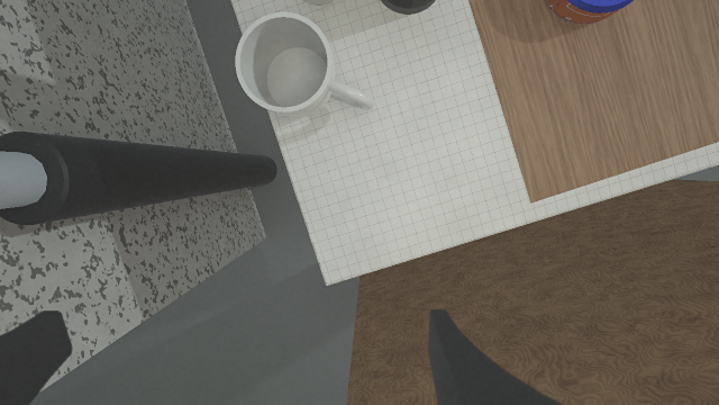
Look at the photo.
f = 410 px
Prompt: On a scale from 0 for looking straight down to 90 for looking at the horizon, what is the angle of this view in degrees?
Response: roughly 5 deg

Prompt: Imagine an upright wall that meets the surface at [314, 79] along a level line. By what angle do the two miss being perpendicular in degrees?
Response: roughly 0 deg

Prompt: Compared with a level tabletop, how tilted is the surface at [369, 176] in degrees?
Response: roughly 0 deg

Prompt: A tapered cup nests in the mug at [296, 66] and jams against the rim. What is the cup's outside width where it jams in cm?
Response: roughly 7.0 cm

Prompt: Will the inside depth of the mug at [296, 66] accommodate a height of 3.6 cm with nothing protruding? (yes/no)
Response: yes

